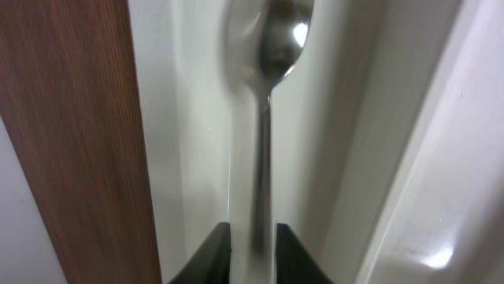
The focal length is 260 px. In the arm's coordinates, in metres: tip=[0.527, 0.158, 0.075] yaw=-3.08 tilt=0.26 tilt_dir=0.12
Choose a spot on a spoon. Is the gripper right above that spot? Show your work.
Spoon: pixel (282, 36)
Going straight down, the gripper lands at: (281, 147)
Offset right in the image ≈ 0.000 m
Offset up in the image ≈ 0.065 m
Image right, in the arm's axes = (cos(yaw), sin(yaw)) = (cos(-3.08), sin(-3.08)) = (-0.998, -0.062)
Image up, in the arm's axes = (-sin(yaw), cos(yaw)) = (0.062, -0.998)
Move = offset right * image right + offset up * image up = 0.000 * (-0.998, -0.062) + 0.065 * (0.062, -0.998) = (0.004, -0.065) m
New position = tip + move = (0.527, 0.158) + (0.004, -0.065) = (0.531, 0.093) m
Distance to move = sqrt(0.004^2 + (-0.065)^2) = 0.065 m
Lined up (within 0.02 m)? 0.065 >= 0.02, so no
